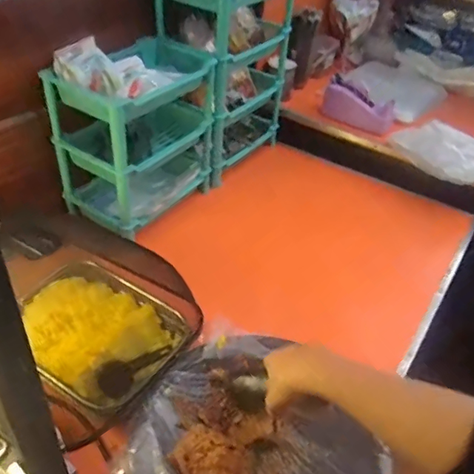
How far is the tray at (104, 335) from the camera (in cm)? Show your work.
Edge pixels: (36, 292), (151, 377)
True size ≈ 24.0 cm
Size in the image = √((151 - 36)² + (377 - 292)²) = 143 px
Focal length ≈ 470 px
Depth = focal length × true size / size in the image = 470 × 24.0 / 143 = 78.9 cm
